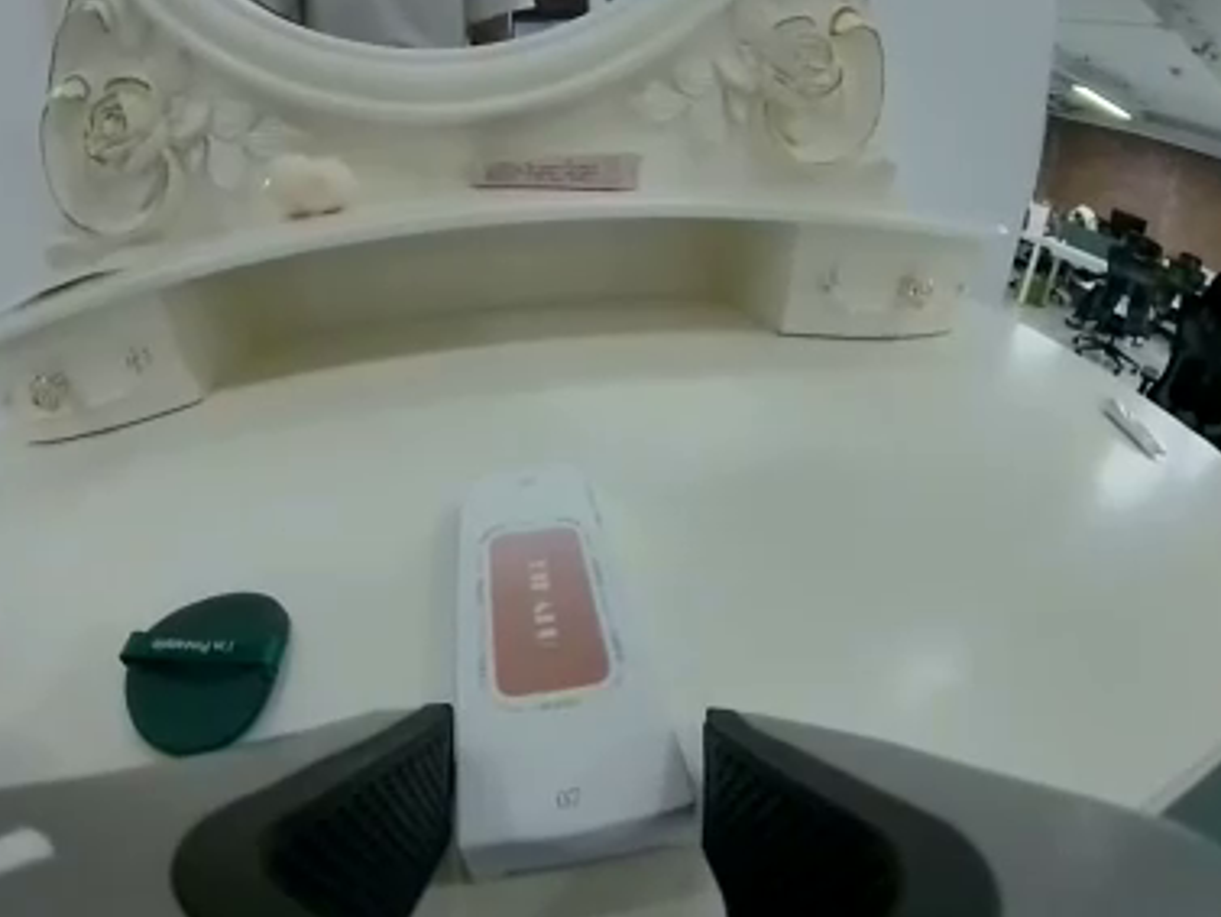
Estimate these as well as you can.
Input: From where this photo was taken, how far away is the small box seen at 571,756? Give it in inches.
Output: 3.8 in
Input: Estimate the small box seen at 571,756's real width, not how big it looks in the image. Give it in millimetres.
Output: 46 mm
